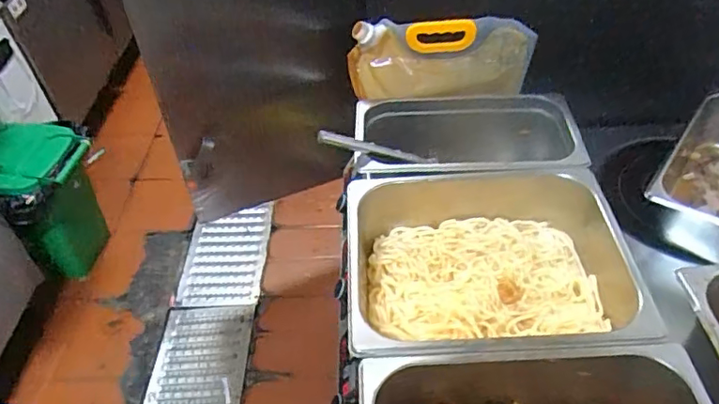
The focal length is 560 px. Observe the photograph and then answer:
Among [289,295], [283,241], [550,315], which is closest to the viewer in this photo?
[550,315]

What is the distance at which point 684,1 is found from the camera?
2.969ft

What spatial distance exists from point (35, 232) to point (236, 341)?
2.293ft

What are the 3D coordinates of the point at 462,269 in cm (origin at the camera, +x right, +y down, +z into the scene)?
(13.5, 8.8, 74.3)

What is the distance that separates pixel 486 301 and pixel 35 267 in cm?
155.9

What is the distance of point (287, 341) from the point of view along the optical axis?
1.78 meters

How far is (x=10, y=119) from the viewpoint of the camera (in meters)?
2.03

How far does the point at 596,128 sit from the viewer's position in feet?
3.38

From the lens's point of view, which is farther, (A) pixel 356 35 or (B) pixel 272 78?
(B) pixel 272 78

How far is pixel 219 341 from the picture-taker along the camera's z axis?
185.4 centimetres

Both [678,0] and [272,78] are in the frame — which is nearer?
[678,0]

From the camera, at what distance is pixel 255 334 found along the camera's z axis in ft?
6.09

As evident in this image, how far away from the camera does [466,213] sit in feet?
2.58

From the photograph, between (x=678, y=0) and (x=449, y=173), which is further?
(x=678, y=0)

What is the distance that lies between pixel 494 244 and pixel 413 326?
173 mm

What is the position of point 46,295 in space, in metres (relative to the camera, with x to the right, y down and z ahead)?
(-1.029, 0.307, 1.854)

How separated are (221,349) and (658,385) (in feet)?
4.92

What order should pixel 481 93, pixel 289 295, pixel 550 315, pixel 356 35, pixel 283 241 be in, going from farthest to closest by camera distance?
pixel 283 241, pixel 289 295, pixel 481 93, pixel 356 35, pixel 550 315

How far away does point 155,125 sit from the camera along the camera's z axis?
2.63 m

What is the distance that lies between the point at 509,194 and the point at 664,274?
1.009 feet

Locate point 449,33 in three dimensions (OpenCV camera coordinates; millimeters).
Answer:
(134, -252, 843)

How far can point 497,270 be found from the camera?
732 mm

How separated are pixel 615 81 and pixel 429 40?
0.37 meters
